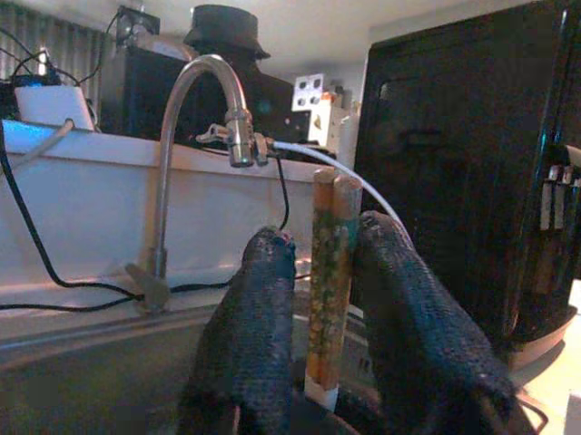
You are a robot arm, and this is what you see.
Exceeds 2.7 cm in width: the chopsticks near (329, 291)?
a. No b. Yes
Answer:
a
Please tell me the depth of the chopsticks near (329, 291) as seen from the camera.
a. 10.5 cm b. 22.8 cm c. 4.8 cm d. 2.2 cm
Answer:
a
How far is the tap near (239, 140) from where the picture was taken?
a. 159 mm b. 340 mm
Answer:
b
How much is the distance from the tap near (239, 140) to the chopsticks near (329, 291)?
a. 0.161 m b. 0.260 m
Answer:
b
